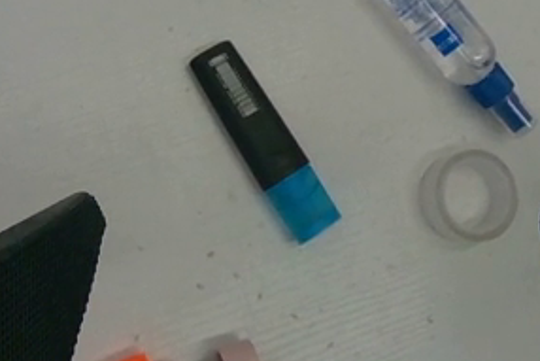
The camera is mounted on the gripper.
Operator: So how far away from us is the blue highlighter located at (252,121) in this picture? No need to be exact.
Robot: ~0.36 m.
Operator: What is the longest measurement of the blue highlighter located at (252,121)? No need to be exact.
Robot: ~0.10 m.
